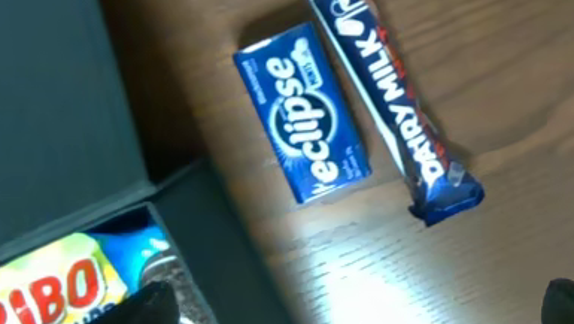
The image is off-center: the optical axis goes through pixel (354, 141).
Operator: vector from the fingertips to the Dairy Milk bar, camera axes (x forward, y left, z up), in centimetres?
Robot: [12.0, -1.4, 6.0]
